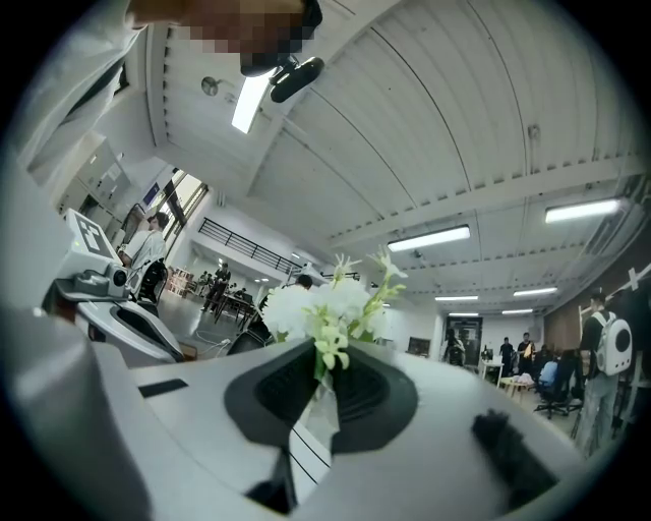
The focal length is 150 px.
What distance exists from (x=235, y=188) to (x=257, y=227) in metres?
4.643

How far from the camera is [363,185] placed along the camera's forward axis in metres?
1.877

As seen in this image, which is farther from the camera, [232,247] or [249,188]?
[232,247]

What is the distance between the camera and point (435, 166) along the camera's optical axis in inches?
51.99

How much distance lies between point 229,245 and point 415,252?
23.305 feet

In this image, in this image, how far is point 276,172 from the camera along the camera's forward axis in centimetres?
205.7

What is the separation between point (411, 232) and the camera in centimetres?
247.0

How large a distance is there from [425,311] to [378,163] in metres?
5.727

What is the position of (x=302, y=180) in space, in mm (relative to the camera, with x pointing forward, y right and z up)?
(2106, -382, 1191)

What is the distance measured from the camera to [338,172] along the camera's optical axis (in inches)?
71.90

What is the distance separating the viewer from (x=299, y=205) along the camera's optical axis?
2658 mm

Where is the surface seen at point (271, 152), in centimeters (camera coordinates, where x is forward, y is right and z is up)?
(172.6, -76.2, 145.0)

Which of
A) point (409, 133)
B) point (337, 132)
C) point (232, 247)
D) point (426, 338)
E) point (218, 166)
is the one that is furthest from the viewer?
point (232, 247)

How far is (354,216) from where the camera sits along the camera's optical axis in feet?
8.376

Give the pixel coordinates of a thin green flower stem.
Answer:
[322, 367]

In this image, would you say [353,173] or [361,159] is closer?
[361,159]

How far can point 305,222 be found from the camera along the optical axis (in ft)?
10.201

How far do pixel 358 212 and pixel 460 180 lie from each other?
1509 millimetres
